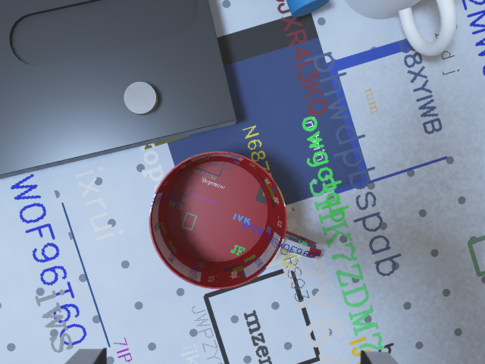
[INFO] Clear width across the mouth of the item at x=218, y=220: 9 centimetres
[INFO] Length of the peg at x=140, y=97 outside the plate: 1 centimetre
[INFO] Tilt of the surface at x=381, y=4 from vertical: 3 deg
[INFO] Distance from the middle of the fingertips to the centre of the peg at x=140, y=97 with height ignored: 12 centimetres
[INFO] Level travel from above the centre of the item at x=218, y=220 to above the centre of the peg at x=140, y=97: 10 centimetres
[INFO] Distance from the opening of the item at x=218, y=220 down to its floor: 7 centimetres
